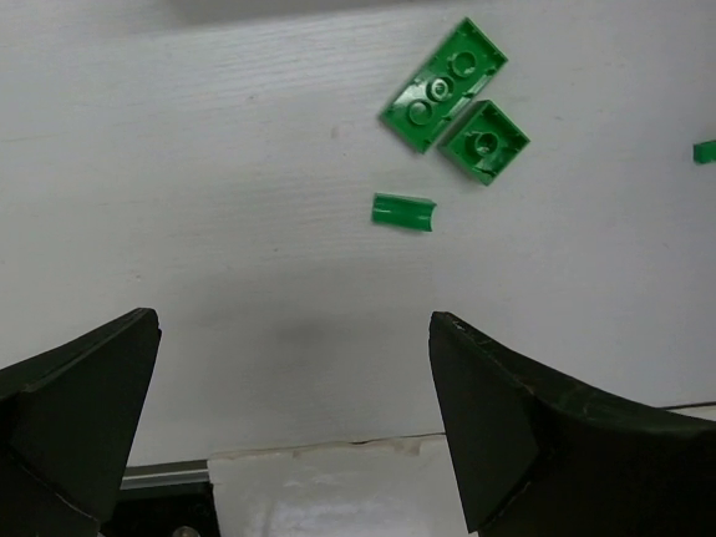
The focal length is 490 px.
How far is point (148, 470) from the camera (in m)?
0.335
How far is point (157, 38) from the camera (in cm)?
25.7
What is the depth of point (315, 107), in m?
0.268
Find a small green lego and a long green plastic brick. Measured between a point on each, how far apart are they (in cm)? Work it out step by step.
Small green lego: pixel (704, 150), depth ≈ 27.3 cm
Long green plastic brick: pixel (457, 71), depth ≈ 25.5 cm
Difference across the image ≈ 15.0 cm
Depth difference = 27.3 − 25.5 = 1.8 cm
Straight-line distance = √(difference across the image² + depth difference²) = √(15.0² + 1.8²) = 15.1 cm
